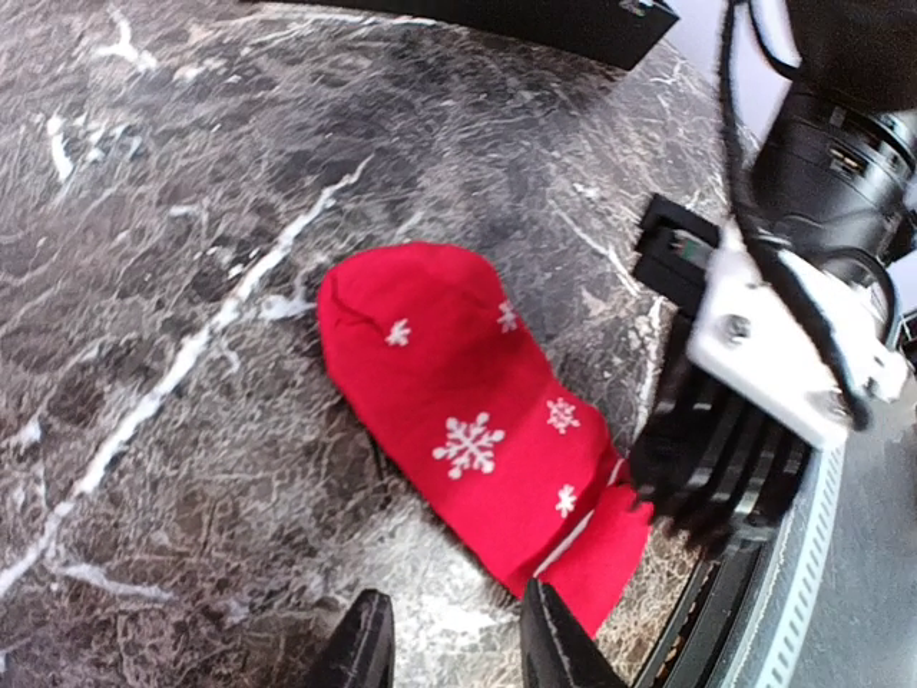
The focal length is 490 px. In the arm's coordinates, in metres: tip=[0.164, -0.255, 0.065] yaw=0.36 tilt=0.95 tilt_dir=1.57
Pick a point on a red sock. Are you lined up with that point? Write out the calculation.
Red sock: at (431, 357)
Spot straight below the gripper: (370, 590)
Offset right in the picture ≈ 0.018 m
Offset up in the picture ≈ 0.079 m
Picture right, in the arm's axes = (cos(yaw), sin(yaw)) = (cos(0.36), sin(0.36)) = (0.936, 0.352)
Picture up, in the arm's axes = (-sin(yaw), cos(yaw)) = (-0.352, 0.936)
Move = offset right · picture right + offset up · picture up = 0.018 · (0.936, 0.352) + 0.079 · (-0.352, 0.936) = (-0.011, 0.080) m
Goal = tip + move = (0.164, -0.255) + (-0.011, 0.080) = (0.153, -0.175) m
Distance to move = √((-0.011)² + 0.080²) = 0.081 m
Lined up (within 0.02 m)? 0.081 ≥ 0.02, so no
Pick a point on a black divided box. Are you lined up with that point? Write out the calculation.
Black divided box: at (612, 32)
Spot straight below the gripper: (370, 590)
Offset right in the picture ≈ 0.165 m
Offset up in the picture ≈ 0.388 m
Picture right, in the arm's axes = (cos(yaw), sin(yaw)) = (cos(0.36), sin(0.36)) = (0.936, 0.352)
Picture up, in the arm's axes = (-sin(yaw), cos(yaw)) = (-0.352, 0.936)
Move = offset right · picture right + offset up · picture up = 0.165 · (0.936, 0.352) + 0.388 · (-0.352, 0.936) = (0.018, 0.421) m
Goal = tip + move = (0.164, -0.255) + (0.018, 0.421) = (0.182, 0.166) m
Distance to move = √(0.018² + 0.421²) = 0.421 m
Lined up (within 0.02 m)? 0.421 ≥ 0.02, so no
